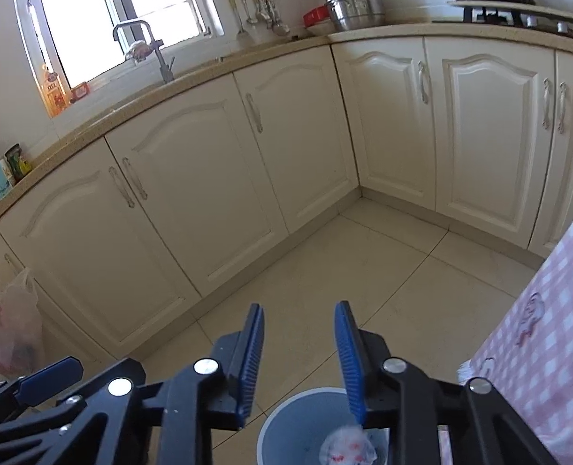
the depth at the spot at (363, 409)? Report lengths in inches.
2.5 in.
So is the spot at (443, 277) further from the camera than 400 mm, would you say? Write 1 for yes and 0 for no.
1
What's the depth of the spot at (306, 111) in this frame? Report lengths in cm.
100.2 cm.
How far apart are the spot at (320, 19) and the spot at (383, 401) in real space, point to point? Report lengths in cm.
170.3 cm.
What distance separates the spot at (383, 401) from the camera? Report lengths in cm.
6.5 cm.
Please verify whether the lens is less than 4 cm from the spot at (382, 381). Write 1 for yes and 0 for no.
0
